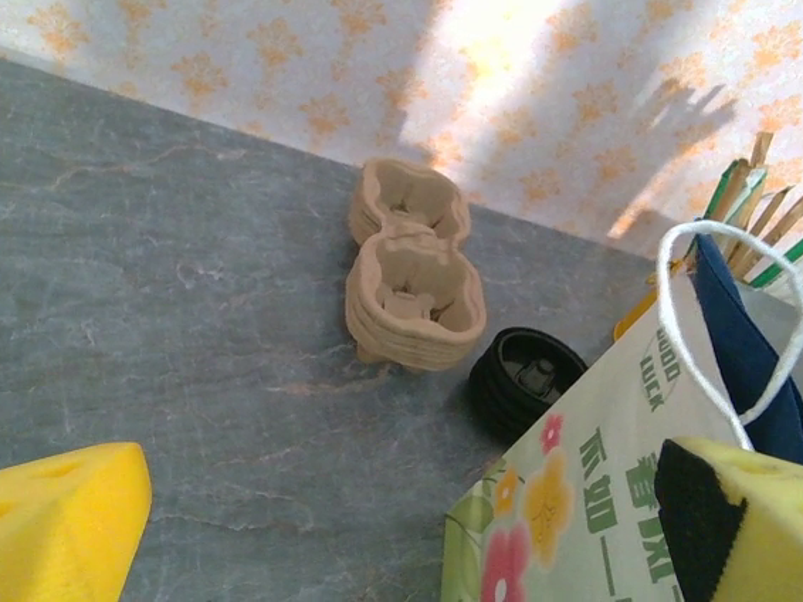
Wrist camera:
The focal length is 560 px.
(1) Looking at this frame, how far are the fingertips from the bag near (558, 524) (centimetres)?
Solution: 19.7 cm
